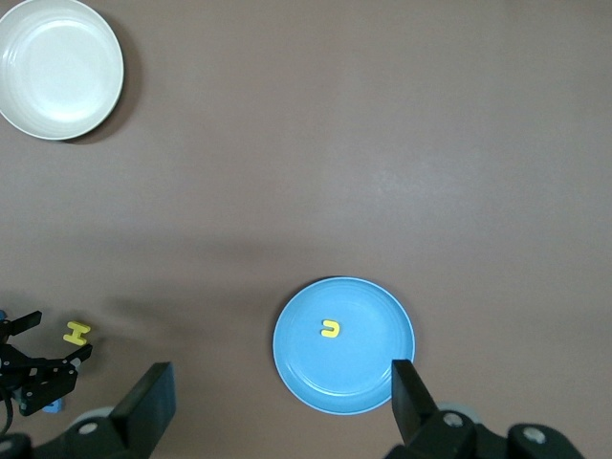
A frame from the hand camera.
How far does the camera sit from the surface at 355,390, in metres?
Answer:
About 0.535 m from the camera.
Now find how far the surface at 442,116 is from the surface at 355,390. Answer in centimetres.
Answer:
roughly 41.3 cm
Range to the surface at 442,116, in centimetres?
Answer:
52.1 cm or so.
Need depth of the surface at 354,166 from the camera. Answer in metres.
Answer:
It's about 0.529 m away.
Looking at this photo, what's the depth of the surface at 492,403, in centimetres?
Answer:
53.5 cm.
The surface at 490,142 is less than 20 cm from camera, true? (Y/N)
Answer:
N
